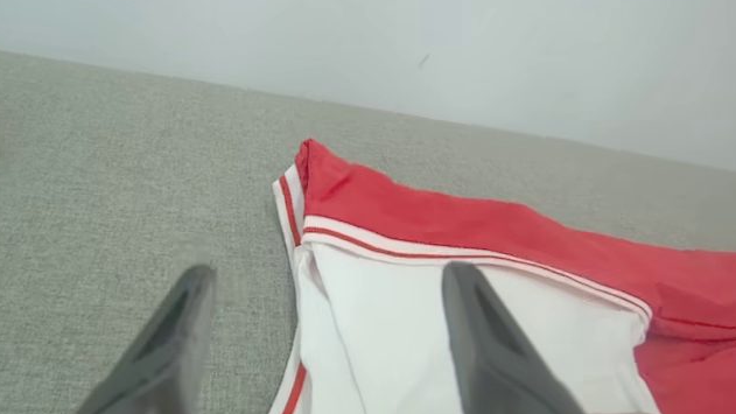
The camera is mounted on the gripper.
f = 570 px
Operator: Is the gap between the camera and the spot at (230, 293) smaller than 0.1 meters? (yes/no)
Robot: no
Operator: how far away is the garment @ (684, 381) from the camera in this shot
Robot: approximately 0.247 meters
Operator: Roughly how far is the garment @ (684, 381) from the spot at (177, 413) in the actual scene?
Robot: approximately 0.241 meters
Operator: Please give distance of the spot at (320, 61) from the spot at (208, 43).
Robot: approximately 0.113 meters
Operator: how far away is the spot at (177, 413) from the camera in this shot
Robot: approximately 0.079 meters
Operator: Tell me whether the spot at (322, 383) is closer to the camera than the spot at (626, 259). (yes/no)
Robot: yes
